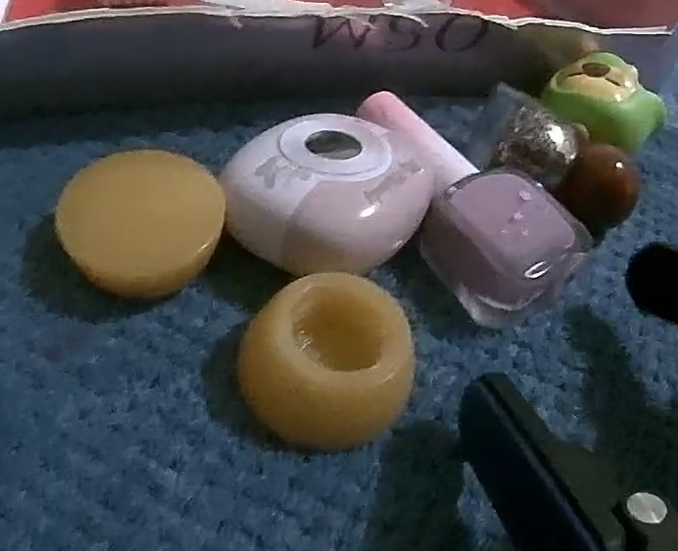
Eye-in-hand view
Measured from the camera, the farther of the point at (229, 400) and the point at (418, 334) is the point at (418, 334).
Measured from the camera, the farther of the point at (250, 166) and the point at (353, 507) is the point at (250, 166).
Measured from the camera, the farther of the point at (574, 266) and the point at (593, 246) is the point at (593, 246).
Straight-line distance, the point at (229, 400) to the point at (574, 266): 9.1 cm.
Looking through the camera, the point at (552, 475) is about 8.9 cm away.
